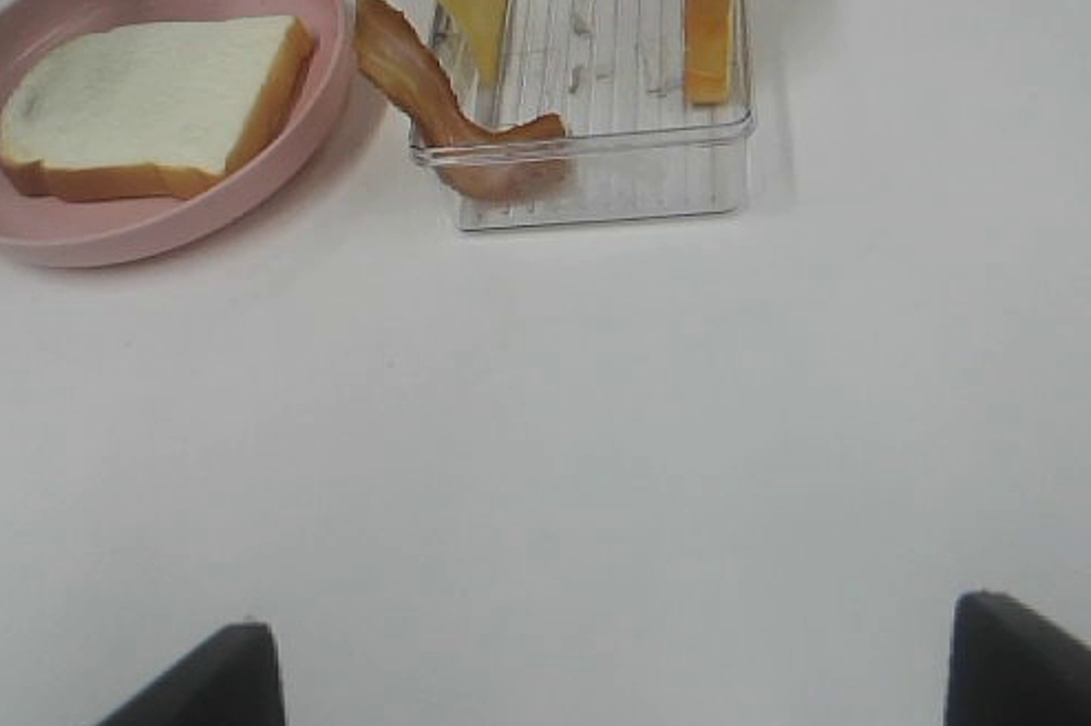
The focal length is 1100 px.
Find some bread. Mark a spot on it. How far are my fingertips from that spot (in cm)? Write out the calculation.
Where the fingertips would meet: pixel (597, 684), depth ≈ 12.0 cm
Bread: pixel (142, 109), depth ≈ 49.3 cm
Ahead = object depth − fingertip depth = 49.3 − 12.0 = 37.3 cm
Right of the fingertips ≈ -20.1 cm
Down from the fingertips ≈ -15.9 cm
Straight-line distance = √(ahead² + right² + down²) = √(37.3² + (-20.1)² + (-15.9)²) = 45.3 cm
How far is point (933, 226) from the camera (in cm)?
42.9
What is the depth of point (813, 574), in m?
0.353
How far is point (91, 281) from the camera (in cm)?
47.5
